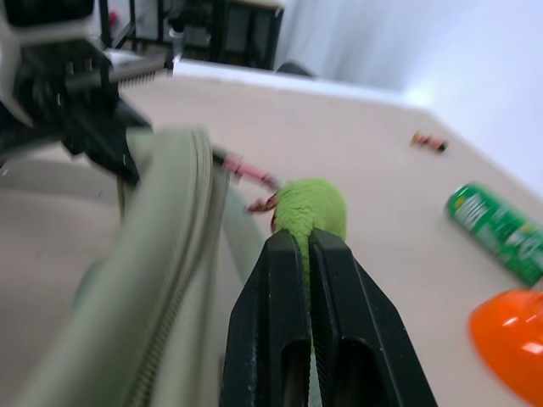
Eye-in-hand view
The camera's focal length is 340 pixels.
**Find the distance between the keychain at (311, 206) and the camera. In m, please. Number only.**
0.101

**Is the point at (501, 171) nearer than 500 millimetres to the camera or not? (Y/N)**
N.

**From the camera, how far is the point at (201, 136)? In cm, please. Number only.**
15.5

